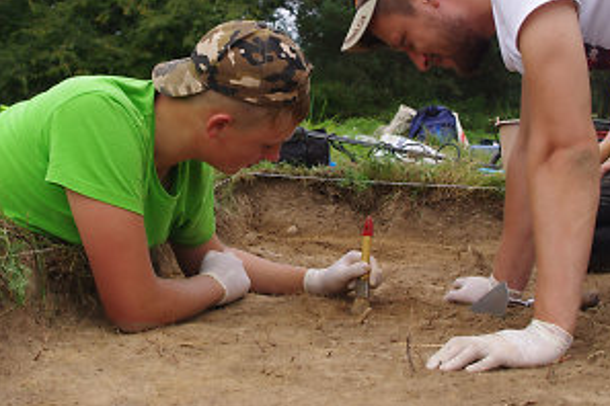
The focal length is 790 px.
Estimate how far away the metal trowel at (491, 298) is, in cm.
234.4
